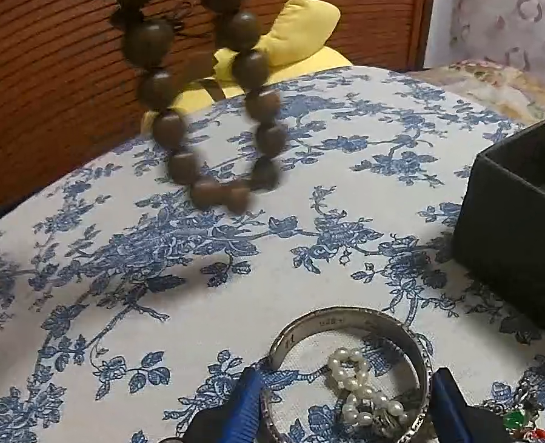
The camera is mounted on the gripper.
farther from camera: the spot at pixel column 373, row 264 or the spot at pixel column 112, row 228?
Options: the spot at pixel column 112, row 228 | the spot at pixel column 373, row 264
the spot at pixel column 112, row 228
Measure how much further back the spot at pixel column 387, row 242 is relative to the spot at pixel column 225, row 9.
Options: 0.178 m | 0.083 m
0.083 m
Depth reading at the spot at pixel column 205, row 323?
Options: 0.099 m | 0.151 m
0.151 m
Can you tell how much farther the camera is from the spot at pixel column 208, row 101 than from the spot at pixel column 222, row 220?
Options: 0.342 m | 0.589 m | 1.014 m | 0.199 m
0.342 m
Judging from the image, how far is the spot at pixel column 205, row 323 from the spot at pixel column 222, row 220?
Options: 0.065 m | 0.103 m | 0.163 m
0.065 m
